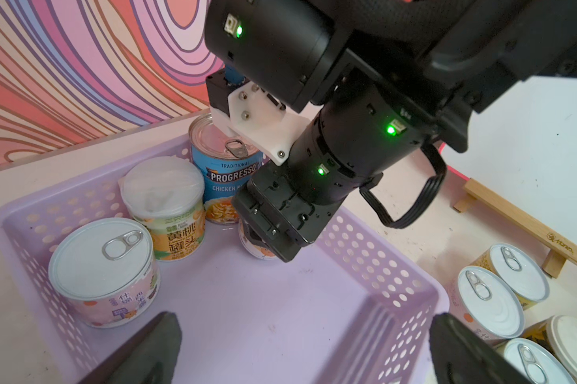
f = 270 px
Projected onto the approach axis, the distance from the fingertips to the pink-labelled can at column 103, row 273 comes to 103 mm.
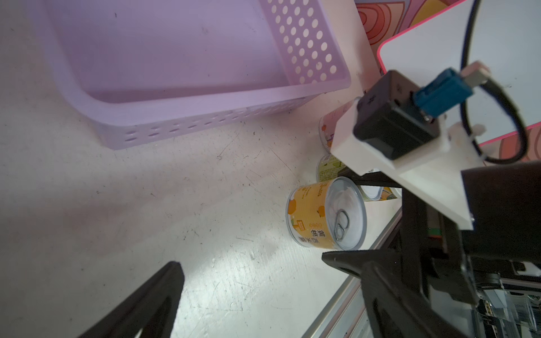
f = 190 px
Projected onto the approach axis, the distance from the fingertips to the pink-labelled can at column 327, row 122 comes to 231 mm.
